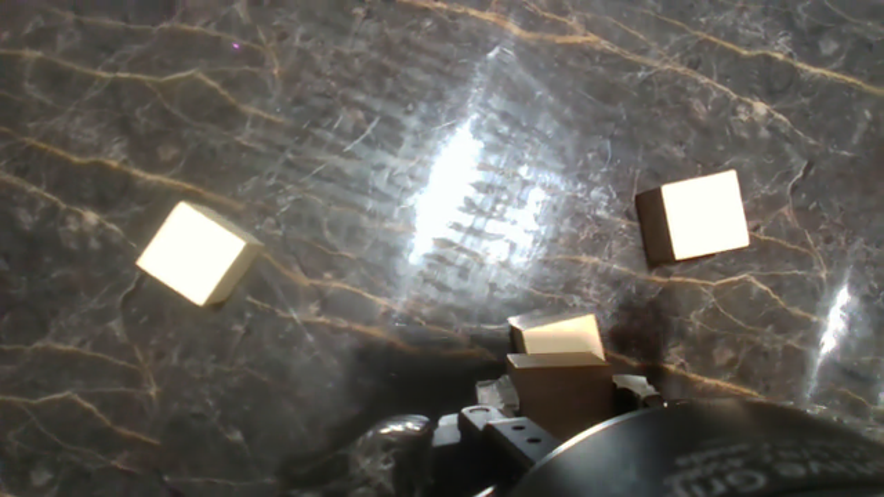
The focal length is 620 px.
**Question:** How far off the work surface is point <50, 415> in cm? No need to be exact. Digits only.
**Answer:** 0

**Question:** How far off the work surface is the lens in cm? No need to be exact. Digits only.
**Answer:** 27

